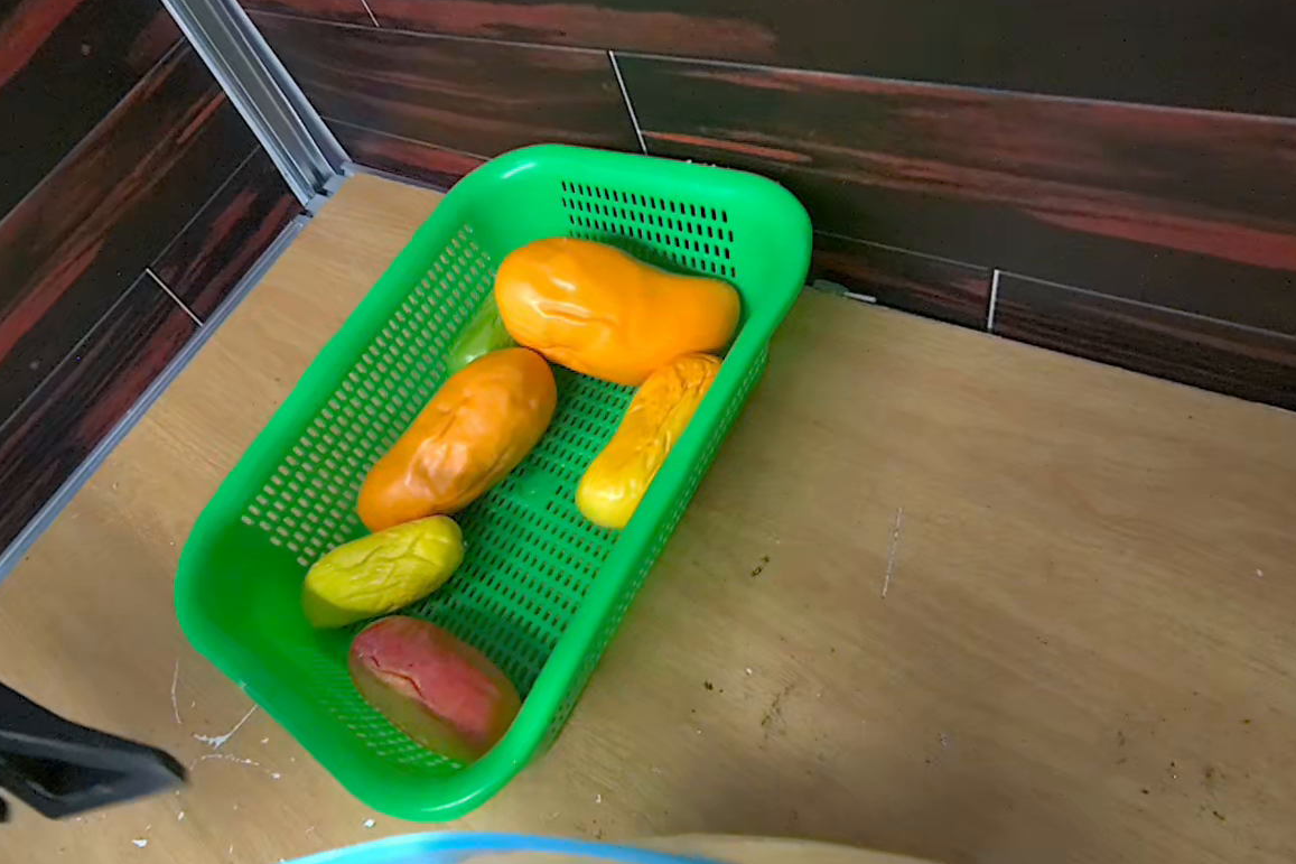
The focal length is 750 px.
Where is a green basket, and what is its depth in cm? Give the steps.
Location: (540, 594)
Opposite edges: (308, 750), (643, 157)
Size in the image = √((643 − 308)² + (750 − 157)²) = 681 px
Actual size ≈ 37.1 cm
Distance from the camera = focal length × actual size ÷ size in the image = 750 × 37.1 ÷ 681 = 40.9 cm
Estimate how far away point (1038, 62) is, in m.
0.310
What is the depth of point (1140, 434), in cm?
38.3
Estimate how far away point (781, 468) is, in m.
0.446
